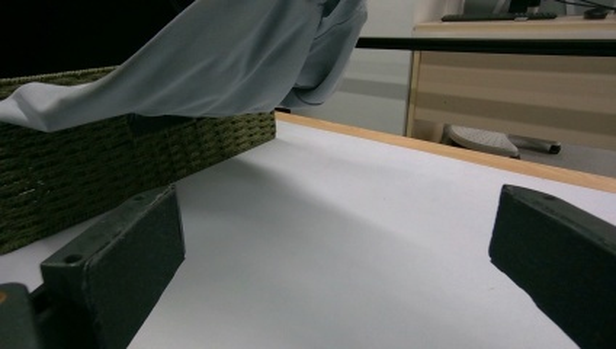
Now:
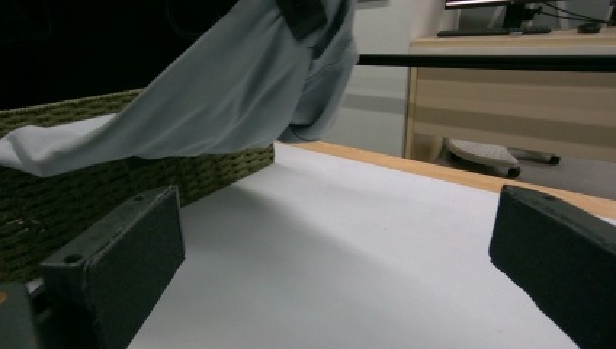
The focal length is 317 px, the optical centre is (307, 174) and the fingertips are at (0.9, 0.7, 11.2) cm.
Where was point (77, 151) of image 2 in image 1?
[83, 101]
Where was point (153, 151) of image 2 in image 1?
[157, 107]
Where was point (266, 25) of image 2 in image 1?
out of view
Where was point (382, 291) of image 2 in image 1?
[384, 255]
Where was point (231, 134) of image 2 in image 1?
[236, 93]
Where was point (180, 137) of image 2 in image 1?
[185, 92]
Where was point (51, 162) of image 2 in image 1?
[57, 112]
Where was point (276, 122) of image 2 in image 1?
[281, 83]
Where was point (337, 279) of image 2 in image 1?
[339, 243]
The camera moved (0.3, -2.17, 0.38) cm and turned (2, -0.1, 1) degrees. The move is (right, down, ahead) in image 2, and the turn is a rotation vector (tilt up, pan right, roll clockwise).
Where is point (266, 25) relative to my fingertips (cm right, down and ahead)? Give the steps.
In image 1: out of view, so can't triangulate
Depth ~ 20.8 cm
Right of the camera = (x - centre x) * depth / focal length = (266 - 307) * 20.8 / 317 = -2.7 cm
Down from the camera = (y - centre y) * depth / focal length = (25 - 174) * 20.8 / 317 = -9.8 cm
Offset = (right, down, depth) - fingertips = (-2.7, -9.8, 20.8) - (0.9, 0.7, 11.2) = (-3.6, -10.5, 9.6) cm
Would the fingertips close on that exact spot? no
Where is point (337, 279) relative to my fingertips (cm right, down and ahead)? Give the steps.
In image 1: (339, 243)
Lens distortion: small
Without the rotation = (339, 243) rotated by (-2, 0.1, -1) degrees = (341, 254)
Shift in y = 254 - 279 = -25 px
Pixels from centre = 254 - 174 = 80 px
Depth = (focal length * move down - pixels from centre * move ahead) / shift = (317 * (-2.17) - 80 * 0.38) / (-25) = (-687.89 - 30.4) / (-25) = -718.29 / (-25) = 28.7 cm
Right of the camera = (x - centre x) * depth / focal length = (337 - 307) * 28.7 / 317 = 2.7 cm
Down from the camera = (y - centre y) * depth / focal length = (279 - 174) * 28.7 / 317 = 9.5 cm
Offset = (right, down, depth) - fingertips = (2.7, 9.5, 28.7) - (0.9, 0.7, 11.2) = (1.8, 8.8, 17.5) cm
Would the fingertips close on that exact spot? no
